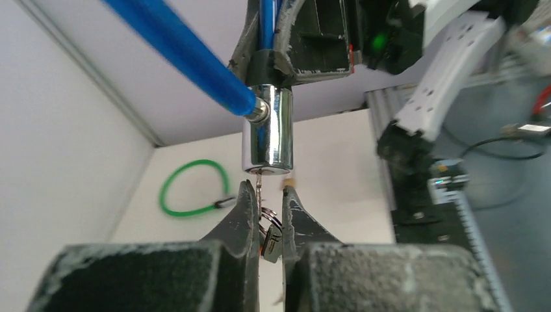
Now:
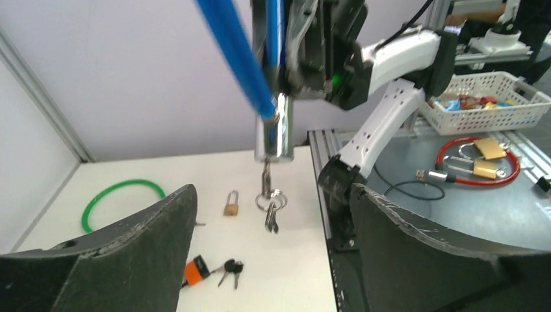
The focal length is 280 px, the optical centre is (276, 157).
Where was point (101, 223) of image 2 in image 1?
[175, 203]
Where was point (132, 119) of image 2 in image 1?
[190, 103]
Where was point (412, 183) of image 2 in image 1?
[498, 141]
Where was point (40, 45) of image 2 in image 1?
[103, 46]
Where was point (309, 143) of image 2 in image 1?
[368, 105]
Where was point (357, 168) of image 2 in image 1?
[419, 133]
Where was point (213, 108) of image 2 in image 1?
hidden
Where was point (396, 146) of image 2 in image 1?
[474, 98]
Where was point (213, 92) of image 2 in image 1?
hidden
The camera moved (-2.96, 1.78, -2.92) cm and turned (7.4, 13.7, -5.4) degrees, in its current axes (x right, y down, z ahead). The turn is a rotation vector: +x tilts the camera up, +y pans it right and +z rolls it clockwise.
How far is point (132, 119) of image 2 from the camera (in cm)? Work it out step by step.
In image 1: (190, 103)
Lens distortion: small
Corrected for the turn = (190, 103) rotated by (-7.4, -13.7, 5.4) degrees = (116, 124)
Shift in x = 116 - 132 = -16 px
Pixels from centre = 116 - 276 = -160 px
Depth = (focal length * move right - pixels from centre * move ahead) / shift = (280 * (-2.96) - (-160) * (-2.92)) / (-16) = (-828.8 - 467.2) / (-16) = -1296 / (-16) = 81.0 cm
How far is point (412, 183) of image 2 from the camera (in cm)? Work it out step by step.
In image 1: (498, 141)
Lens distortion: small
Corrected for the turn = (498, 141) rotated by (-7.4, -13.7, 5.4) degrees = (405, 192)
Shift in y = 192 - 183 = 9 px, too small to triangulate
Depth ~ 67.7 cm
